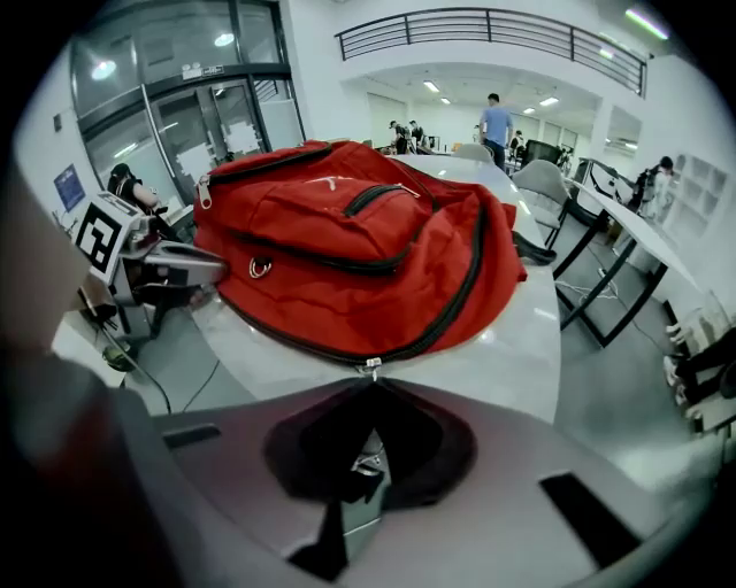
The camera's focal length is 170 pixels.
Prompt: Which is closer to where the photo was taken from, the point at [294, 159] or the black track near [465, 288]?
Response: The closer one is the black track near [465, 288].

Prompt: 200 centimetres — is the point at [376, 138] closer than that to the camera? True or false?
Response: False

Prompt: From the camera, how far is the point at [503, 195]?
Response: 33.3 centimetres from the camera.

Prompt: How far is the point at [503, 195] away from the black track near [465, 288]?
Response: It comes to 39.2 centimetres.

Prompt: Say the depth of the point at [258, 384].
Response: Roughly 11.2 centimetres.

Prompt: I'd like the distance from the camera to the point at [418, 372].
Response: Maybe 11.1 centimetres.

